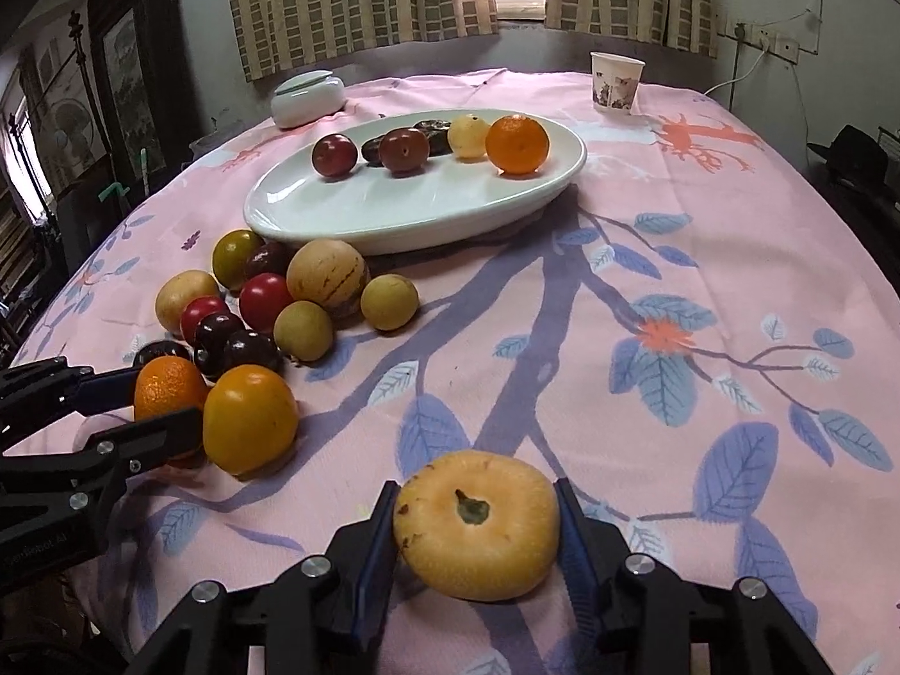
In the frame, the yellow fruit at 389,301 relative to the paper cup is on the left.
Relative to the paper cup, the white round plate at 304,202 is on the left in the image.
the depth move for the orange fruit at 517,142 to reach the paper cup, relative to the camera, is farther
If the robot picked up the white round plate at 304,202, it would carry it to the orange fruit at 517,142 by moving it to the right in the frame.
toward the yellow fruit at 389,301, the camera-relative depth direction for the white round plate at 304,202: closer
